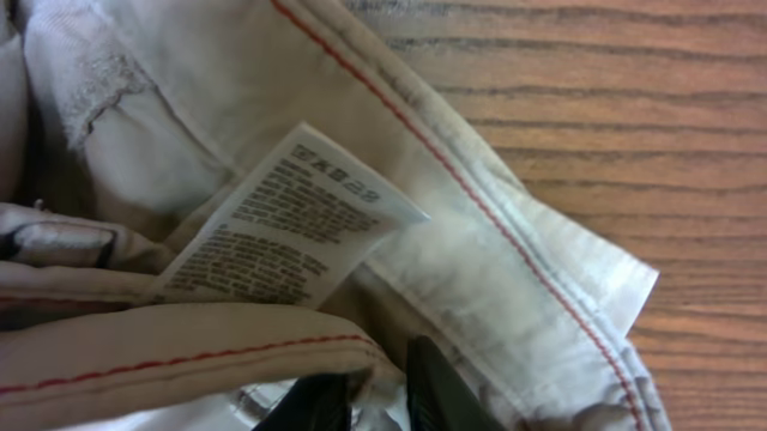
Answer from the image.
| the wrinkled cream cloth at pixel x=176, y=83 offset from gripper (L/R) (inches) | left: 2.0 |
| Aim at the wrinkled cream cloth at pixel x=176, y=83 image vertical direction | up |
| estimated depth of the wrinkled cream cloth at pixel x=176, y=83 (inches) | 3.8 |
